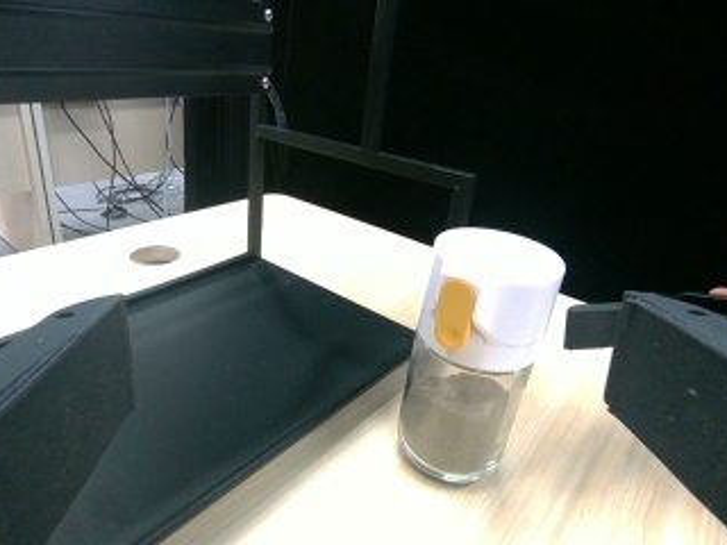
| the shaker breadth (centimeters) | 5 |
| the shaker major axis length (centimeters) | 13 |
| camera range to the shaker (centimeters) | 20 |
